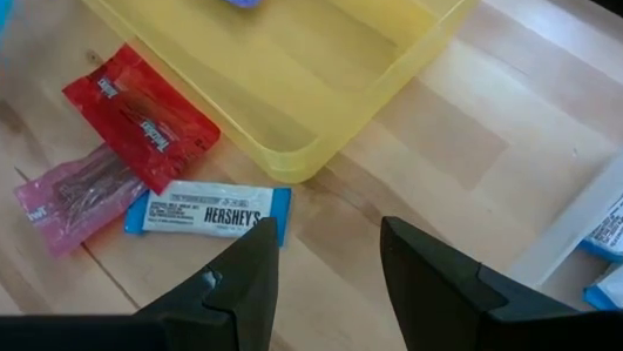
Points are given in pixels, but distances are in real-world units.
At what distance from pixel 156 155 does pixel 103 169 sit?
0.118 ft

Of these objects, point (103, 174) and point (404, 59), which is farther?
point (103, 174)

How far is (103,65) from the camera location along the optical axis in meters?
0.256

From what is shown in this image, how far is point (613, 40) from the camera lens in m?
0.267

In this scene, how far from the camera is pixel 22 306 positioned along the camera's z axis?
0.670ft

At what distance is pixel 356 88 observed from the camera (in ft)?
0.827

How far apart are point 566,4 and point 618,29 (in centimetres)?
3.9

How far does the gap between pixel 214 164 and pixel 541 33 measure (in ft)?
0.796

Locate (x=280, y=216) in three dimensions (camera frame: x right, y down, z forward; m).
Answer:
(-0.017, 0.023, 0.213)

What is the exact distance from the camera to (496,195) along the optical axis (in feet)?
0.743

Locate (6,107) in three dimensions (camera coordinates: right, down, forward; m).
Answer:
(-0.203, -0.045, 0.249)

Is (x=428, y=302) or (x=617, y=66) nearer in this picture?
(x=428, y=302)

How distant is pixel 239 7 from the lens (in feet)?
0.908

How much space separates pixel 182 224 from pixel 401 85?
0.156 metres

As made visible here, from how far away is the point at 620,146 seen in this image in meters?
0.237

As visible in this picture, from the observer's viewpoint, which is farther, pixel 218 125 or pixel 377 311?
pixel 218 125

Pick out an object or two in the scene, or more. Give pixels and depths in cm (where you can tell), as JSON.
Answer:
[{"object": "clear bin", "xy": [564, 231]}, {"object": "pink packet", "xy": [78, 196], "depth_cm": 21.8}, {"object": "red packet", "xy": [141, 113], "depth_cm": 23.2}]

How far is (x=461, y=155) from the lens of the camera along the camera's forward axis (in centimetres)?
23.6
